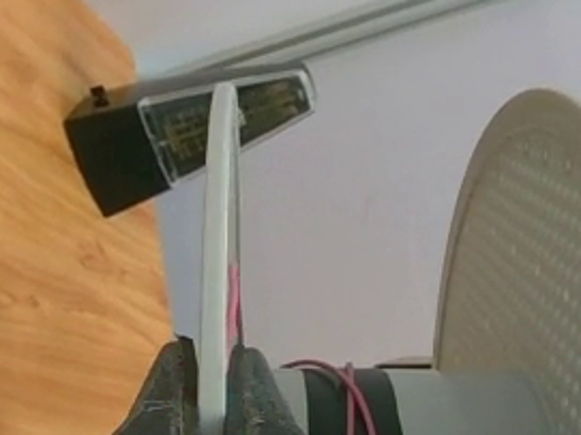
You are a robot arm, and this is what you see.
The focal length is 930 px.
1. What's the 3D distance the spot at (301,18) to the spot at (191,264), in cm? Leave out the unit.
28.8
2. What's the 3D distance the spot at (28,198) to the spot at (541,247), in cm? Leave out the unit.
55.1
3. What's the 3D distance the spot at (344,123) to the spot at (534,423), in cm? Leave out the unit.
83.4
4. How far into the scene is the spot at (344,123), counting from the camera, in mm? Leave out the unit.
994
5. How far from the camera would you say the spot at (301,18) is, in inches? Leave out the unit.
39.3
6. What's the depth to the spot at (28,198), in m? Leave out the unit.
0.673
